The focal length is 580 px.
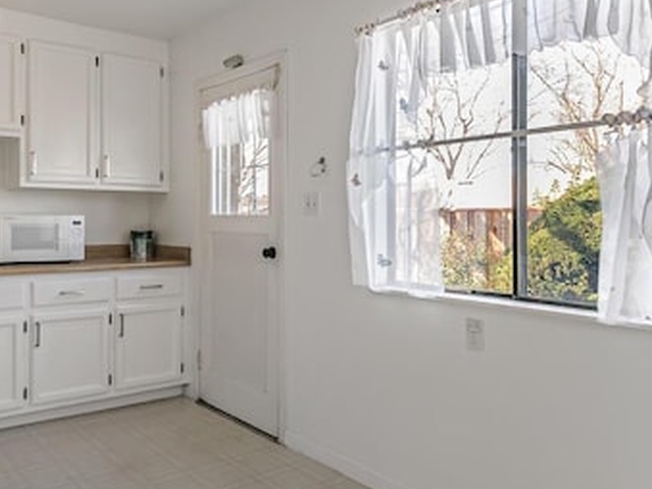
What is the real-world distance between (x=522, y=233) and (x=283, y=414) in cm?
166

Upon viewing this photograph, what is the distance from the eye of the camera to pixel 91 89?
367 cm

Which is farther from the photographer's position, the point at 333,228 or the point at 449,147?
the point at 333,228

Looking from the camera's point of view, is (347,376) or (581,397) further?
(347,376)

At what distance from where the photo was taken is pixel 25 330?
3227mm

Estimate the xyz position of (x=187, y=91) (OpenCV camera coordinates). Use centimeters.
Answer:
(-97, -106, 389)

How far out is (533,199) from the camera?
2.24m

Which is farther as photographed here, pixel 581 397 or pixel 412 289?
pixel 412 289

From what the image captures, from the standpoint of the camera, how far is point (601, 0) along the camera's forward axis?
191cm

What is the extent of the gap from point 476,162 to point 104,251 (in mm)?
2840

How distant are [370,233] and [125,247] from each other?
234cm

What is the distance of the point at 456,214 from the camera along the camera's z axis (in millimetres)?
2458

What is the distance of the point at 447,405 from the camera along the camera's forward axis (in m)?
2.45

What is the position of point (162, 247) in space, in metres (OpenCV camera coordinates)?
(-1.22, 0.02, 4.20)

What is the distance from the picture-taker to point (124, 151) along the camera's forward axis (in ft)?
12.7

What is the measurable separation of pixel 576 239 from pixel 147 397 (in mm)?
2856

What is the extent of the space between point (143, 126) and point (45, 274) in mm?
1267

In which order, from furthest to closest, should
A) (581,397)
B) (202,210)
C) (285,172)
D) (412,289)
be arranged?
1. (202,210)
2. (285,172)
3. (412,289)
4. (581,397)

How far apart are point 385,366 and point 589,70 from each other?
144 cm

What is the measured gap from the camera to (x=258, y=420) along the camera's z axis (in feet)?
11.2

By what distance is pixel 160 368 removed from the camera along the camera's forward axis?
3.82 metres

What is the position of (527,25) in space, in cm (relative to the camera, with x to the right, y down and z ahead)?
(70, -77, 210)

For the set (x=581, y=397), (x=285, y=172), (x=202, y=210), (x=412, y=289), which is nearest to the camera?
(x=581, y=397)
